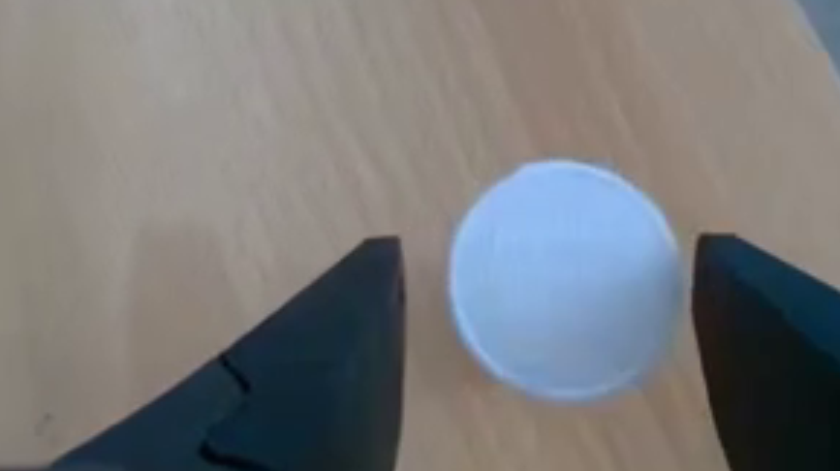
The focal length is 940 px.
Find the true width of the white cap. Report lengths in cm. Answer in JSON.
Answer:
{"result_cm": 2.6}
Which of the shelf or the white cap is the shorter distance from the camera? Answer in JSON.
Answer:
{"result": "white cap"}
